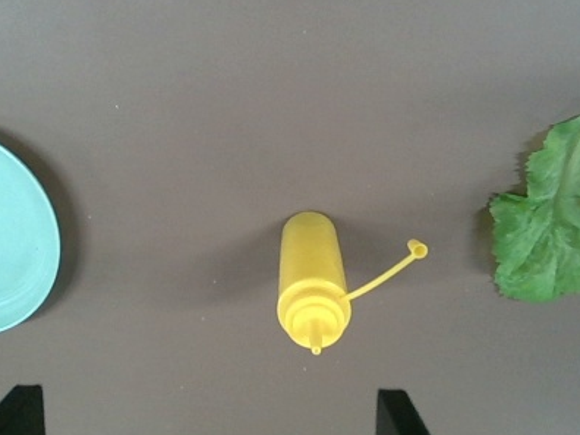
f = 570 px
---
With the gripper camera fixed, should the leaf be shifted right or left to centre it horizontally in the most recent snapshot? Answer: Left
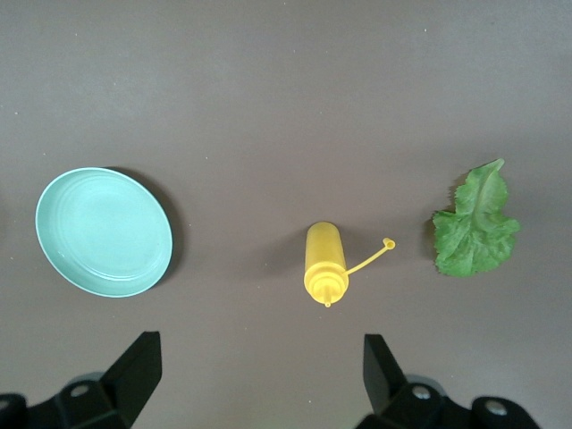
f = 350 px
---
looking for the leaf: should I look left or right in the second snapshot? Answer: Right
